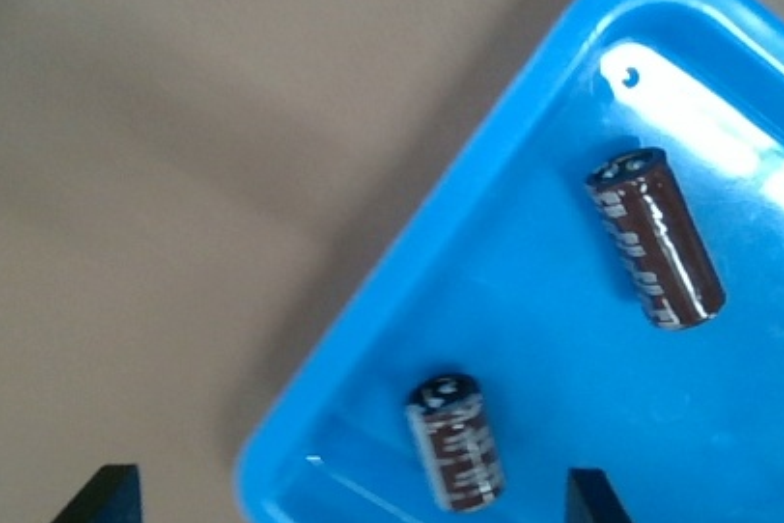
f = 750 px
Quick one: depth of the dark brown capacitor at (636, 192) in m?

~0.252 m

Please tell me how long the dark brown capacitor at (636, 192) is. Report lengths in m.

~0.065 m

How broad is the dark brown capacitor at (636, 192) in m?

~0.027 m

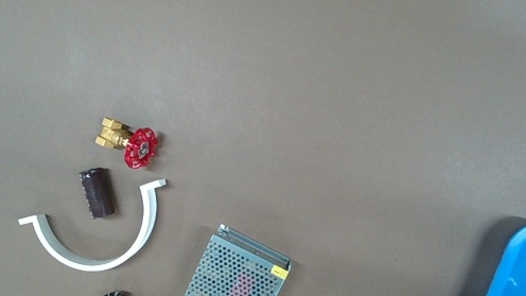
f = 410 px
Quick one: depth of the dark cylindrical capacitor at (95, 178) in m?

~0.509 m

Please tell me how long the dark cylindrical capacitor at (95, 178) is. Report lengths in m.

~0.061 m

How broad is the dark cylindrical capacitor at (95, 178) in m?

~0.033 m

